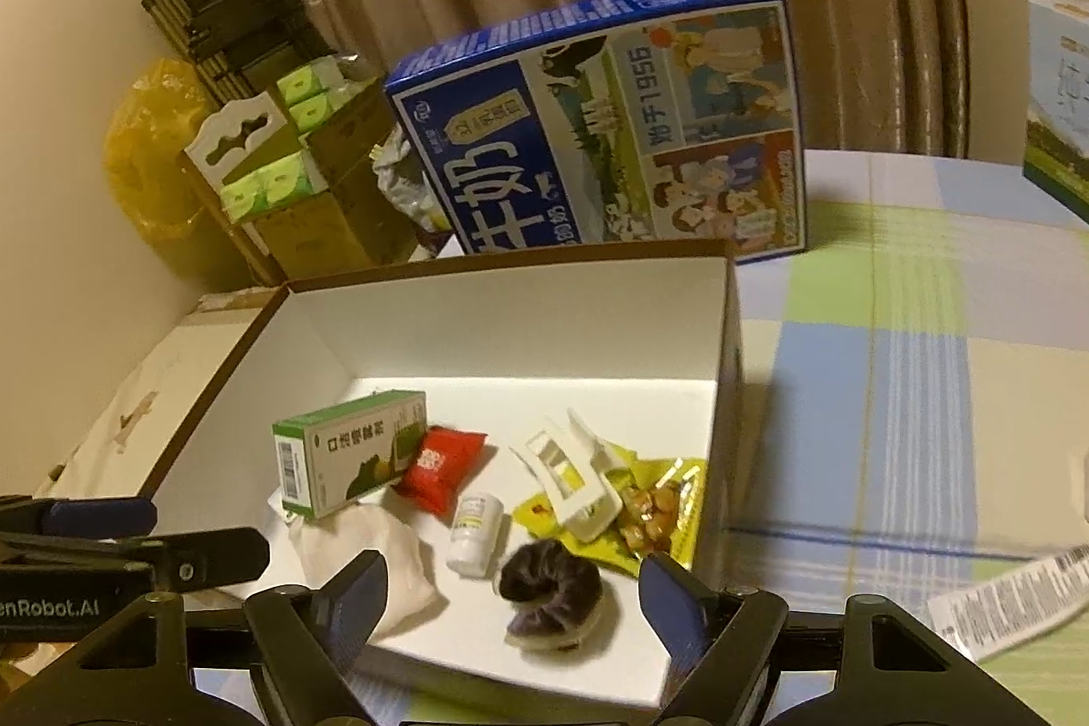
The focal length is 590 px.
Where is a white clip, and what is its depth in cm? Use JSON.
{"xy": [591, 508], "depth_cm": 31.2}
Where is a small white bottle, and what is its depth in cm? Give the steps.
Location: (477, 518)
Endpoints: (464, 577), (483, 494)
Size in the image = sqrt((483 - 464)^2 + (577 - 494)^2) = 85 px
Real size: about 5.2 cm
Distance = focal length * real size / size in the image = 590 * 5.2 / 85 = 36.1 cm
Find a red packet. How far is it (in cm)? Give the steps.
Location: (447, 454)
Endpoints: (418, 505), (458, 431)
Size in the image = sqrt((458 - 418)^2 + (505 - 431)^2) = 84 px
Real size: about 5.8 cm
Distance = focal length * real size / size in the image = 590 * 5.8 / 84 = 40.7 cm
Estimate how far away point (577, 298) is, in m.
0.361
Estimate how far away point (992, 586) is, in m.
0.223
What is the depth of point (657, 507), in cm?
31.7
